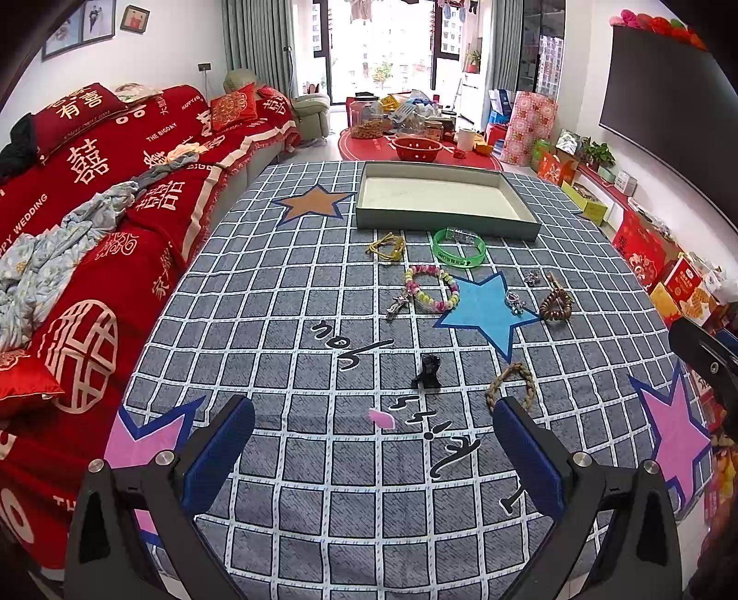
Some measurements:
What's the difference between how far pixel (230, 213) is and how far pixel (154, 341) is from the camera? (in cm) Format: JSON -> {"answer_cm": 18.4}
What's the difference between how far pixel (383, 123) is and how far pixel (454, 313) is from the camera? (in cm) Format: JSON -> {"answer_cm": 86.3}
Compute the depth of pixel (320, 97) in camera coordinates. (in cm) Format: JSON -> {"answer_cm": 233.3}
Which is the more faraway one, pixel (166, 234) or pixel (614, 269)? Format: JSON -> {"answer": "pixel (166, 234)"}
